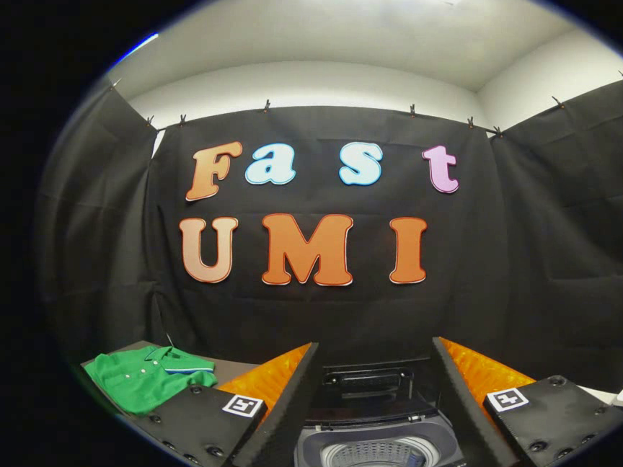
Prompt: Work out how far pixel (275, 98) is from the camera's viewpoint.
Response: 1.282 m

Prompt: Compute the depth of pixel (321, 286) in camera coordinates.
Response: 0.953 m

Prompt: How do pixel (473, 86) and pixel (312, 128) compare, which is closer to the camera?
Response: pixel (312, 128)

Prompt: Pixel (236, 213): less than 0.5 m from camera? True or false?
Response: false

Prompt: please estimate depth for pixel (215, 341)
Response: 1.026 m

Prompt: camera to pixel (321, 218) distance pls
Response: 1.005 m

